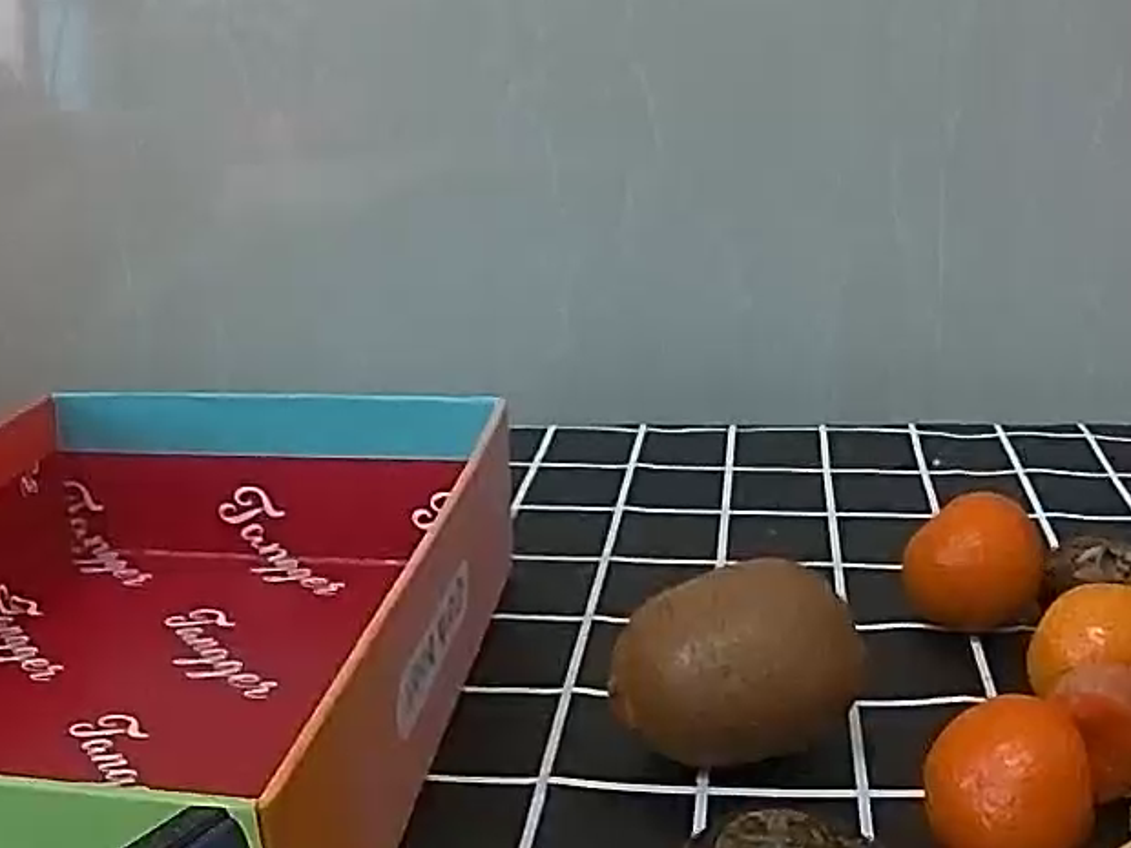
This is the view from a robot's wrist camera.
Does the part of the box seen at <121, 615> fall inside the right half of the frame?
no
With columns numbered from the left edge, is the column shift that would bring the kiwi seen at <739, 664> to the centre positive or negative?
negative
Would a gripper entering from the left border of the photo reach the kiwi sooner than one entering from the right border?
no
